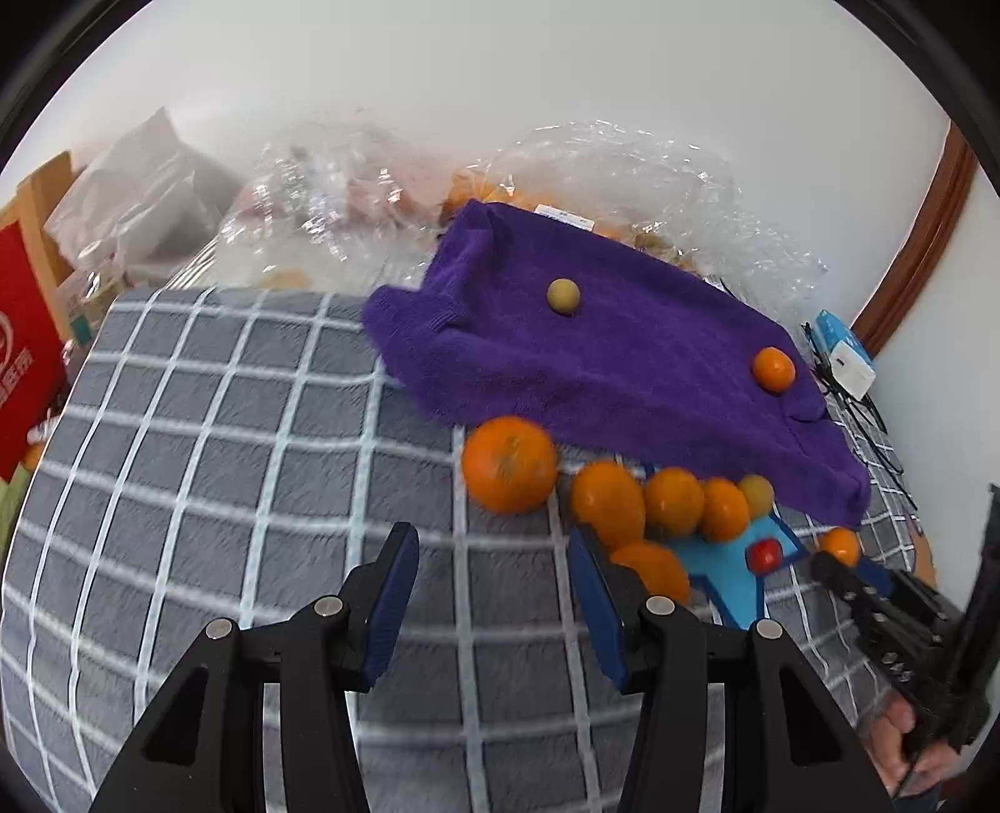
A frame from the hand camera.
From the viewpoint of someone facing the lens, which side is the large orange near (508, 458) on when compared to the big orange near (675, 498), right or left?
Right

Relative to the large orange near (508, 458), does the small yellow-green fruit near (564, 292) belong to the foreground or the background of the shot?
The background

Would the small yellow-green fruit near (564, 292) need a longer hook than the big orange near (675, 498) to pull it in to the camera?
Yes

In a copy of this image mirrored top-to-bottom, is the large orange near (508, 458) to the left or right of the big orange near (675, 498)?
Left

